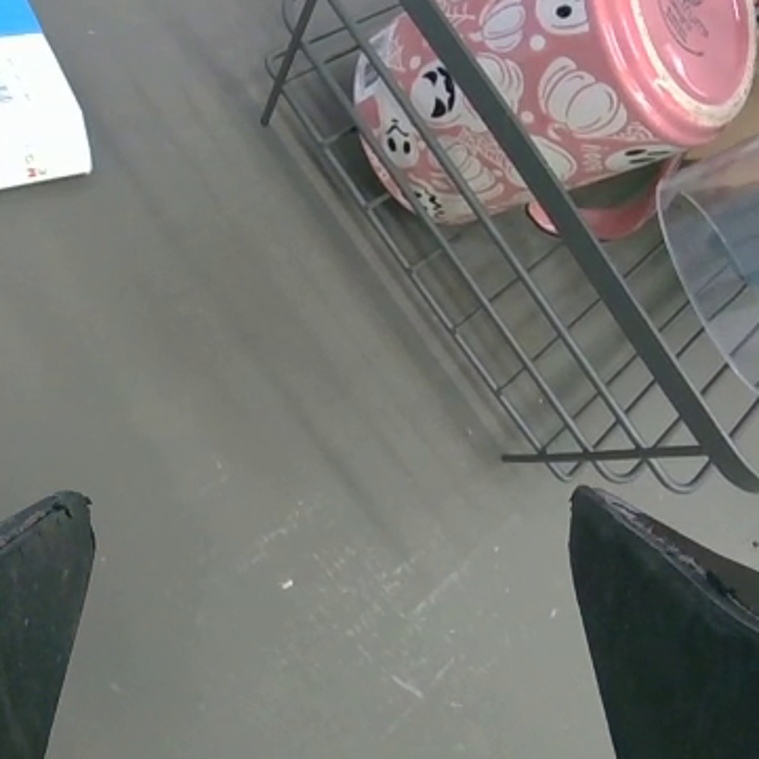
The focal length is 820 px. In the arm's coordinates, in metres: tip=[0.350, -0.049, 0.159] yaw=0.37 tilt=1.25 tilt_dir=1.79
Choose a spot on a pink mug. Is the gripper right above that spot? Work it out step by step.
Pink mug: pixel (608, 24)
Going straight down, the gripper lands at: (163, 595)
Offset right in the picture ≈ 0.090 m
Offset up in the picture ≈ 0.151 m
Picture right, in the arm's axes = (cos(yaw), sin(yaw)) = (cos(0.37), sin(0.37)) = (0.932, 0.362)
Picture up, in the arm's axes = (-sin(yaw), cos(yaw)) = (-0.362, 0.932)
Move = offset right · picture right + offset up · picture up = 0.090 · (0.932, 0.362) + 0.151 · (-0.362, 0.932) = (0.029, 0.173) m
New position = tip + move = (0.350, -0.049) + (0.029, 0.173) = (0.379, 0.124) m
Length of the move = √(0.029² + 0.173²) = 0.175 m
Lined up (within 0.02 m)? 0.175 ≥ 0.02, so no
